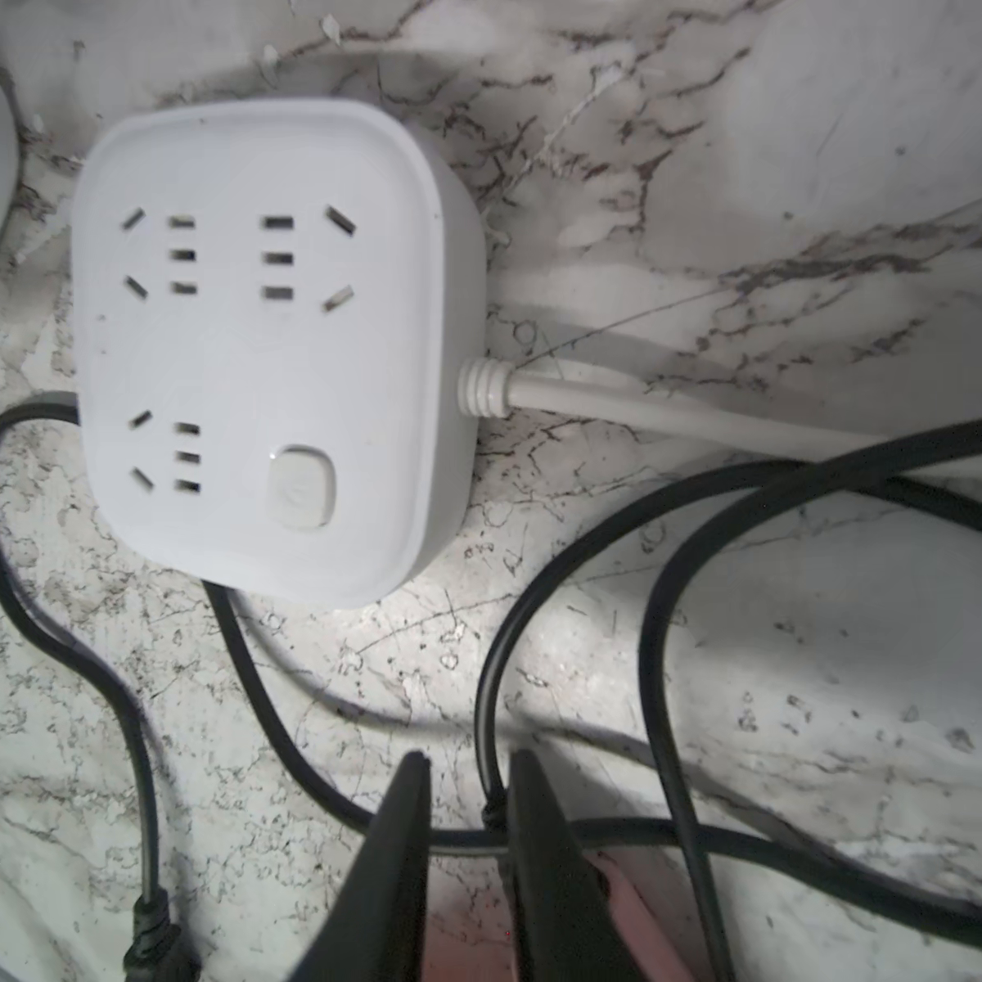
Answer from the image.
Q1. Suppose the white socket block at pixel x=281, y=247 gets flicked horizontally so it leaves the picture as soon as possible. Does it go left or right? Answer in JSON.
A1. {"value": "left"}

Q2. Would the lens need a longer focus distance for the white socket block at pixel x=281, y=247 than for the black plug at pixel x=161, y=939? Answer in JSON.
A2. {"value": "no"}

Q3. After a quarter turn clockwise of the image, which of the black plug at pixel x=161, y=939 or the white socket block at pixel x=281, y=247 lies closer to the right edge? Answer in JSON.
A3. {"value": "the white socket block"}

